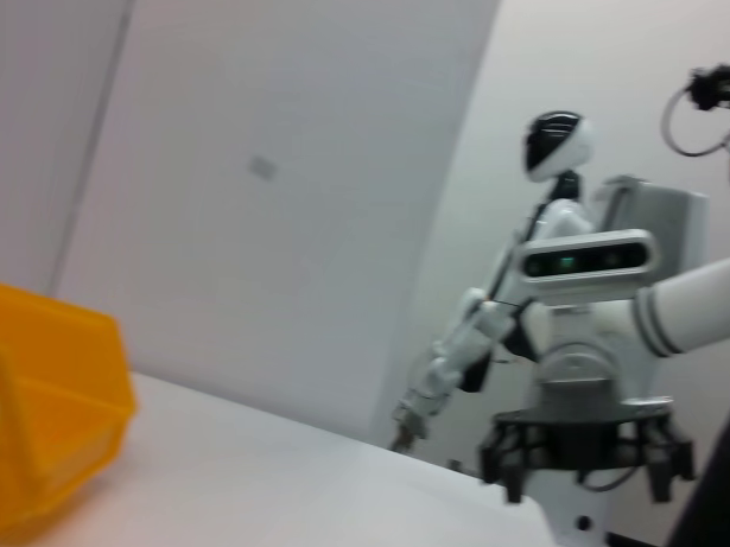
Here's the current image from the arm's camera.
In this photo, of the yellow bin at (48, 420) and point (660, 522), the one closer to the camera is the yellow bin at (48, 420).
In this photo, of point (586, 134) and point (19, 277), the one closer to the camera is point (19, 277).
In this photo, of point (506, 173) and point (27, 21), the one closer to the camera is point (27, 21).
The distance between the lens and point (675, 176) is 249 centimeters.
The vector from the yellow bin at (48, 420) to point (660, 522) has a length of 268 centimeters.
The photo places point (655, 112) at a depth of 248 centimeters.
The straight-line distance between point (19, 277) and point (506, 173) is 199 centimeters.
